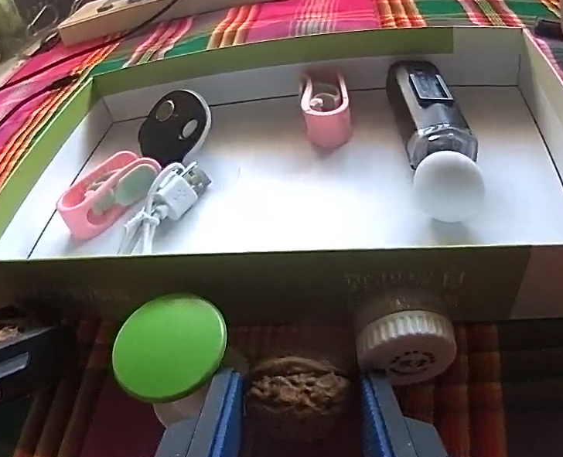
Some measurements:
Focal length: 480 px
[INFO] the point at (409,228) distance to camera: 170 mm
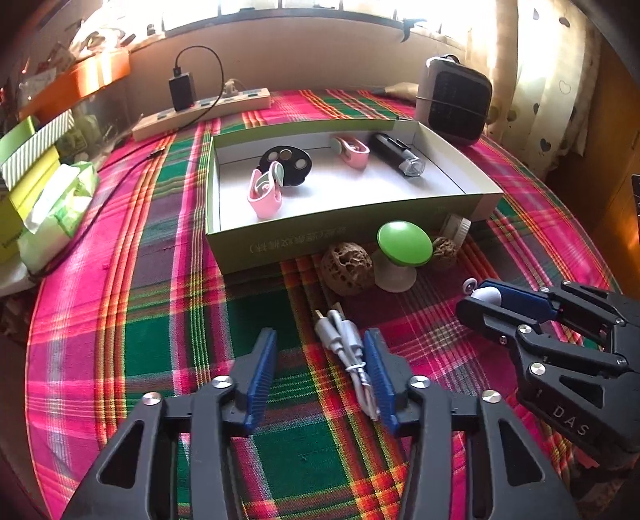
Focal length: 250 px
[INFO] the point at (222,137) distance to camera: 199 mm
